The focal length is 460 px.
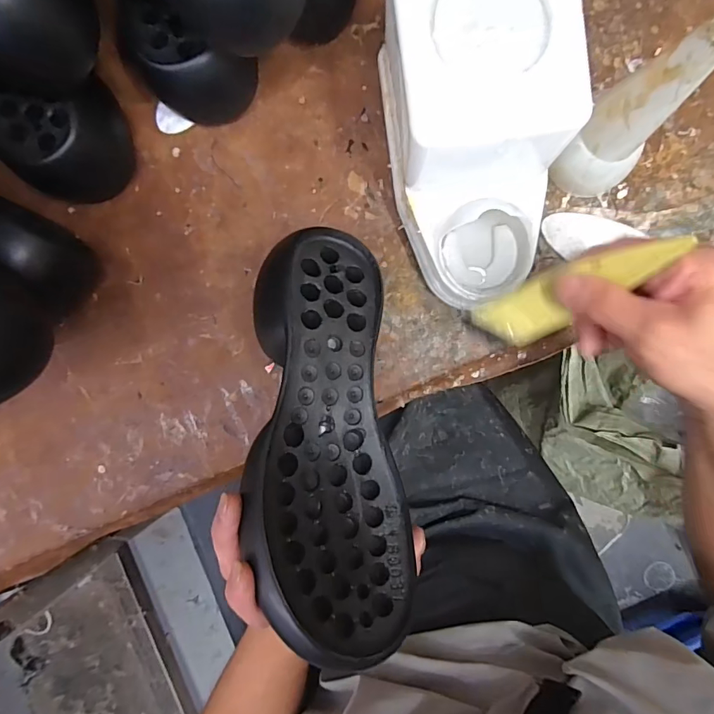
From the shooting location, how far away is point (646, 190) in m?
0.349

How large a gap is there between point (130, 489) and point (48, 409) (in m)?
0.091

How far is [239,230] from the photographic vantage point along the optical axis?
1.208 ft

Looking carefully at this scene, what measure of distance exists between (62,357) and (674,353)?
432 mm

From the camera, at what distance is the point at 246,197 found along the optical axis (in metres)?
0.368

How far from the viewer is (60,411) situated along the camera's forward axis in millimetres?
385

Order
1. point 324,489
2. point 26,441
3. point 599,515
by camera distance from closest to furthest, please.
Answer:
point 324,489
point 26,441
point 599,515

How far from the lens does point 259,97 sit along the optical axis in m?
0.367

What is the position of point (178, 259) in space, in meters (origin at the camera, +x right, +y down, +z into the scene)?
(-0.138, -0.075, 0.374)

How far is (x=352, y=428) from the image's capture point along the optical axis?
0.917 feet

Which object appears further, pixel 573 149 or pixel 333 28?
pixel 333 28

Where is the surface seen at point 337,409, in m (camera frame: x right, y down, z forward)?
(-0.011, 0.033, 0.277)

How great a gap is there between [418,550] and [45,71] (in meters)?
0.357

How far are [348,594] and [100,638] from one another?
59.8 centimetres

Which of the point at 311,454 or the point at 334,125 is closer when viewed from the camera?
the point at 311,454

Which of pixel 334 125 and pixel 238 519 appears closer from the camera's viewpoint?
pixel 238 519

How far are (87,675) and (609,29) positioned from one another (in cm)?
95.4

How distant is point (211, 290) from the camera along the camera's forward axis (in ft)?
1.223

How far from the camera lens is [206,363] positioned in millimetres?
376

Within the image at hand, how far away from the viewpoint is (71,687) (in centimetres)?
66.6

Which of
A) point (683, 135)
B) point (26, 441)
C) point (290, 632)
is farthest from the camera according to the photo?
point (26, 441)

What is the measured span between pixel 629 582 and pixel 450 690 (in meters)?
0.974

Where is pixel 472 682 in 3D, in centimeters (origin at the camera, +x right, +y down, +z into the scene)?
(8.1, 22.7, 30.5)
